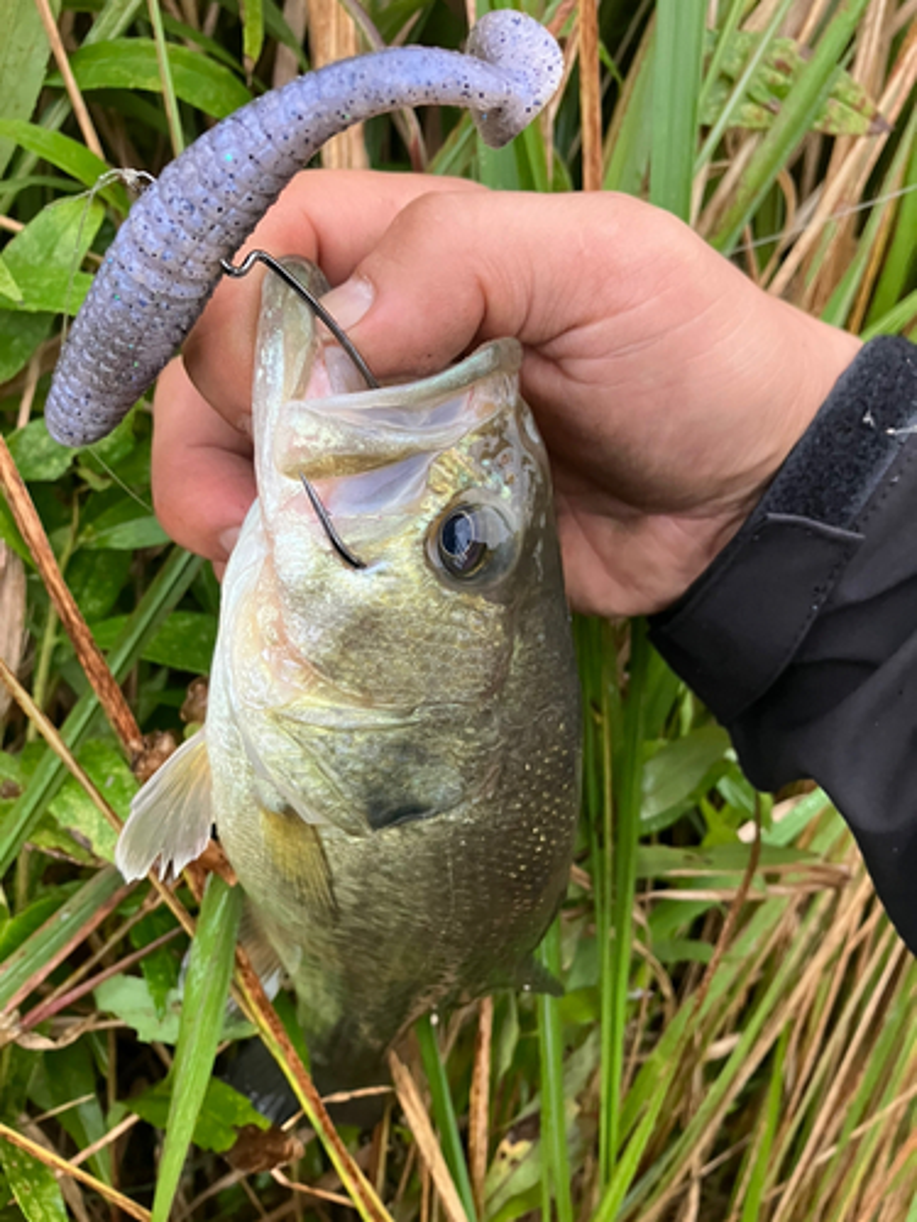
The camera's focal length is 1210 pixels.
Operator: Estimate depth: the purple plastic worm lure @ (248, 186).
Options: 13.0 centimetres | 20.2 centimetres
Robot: 20.2 centimetres
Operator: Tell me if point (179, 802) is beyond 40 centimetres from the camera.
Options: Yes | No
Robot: No
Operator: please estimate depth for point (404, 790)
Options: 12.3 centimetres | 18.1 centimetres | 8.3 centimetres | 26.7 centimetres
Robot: 26.7 centimetres
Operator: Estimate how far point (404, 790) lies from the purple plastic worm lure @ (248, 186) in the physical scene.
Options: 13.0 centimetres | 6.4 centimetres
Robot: 13.0 centimetres
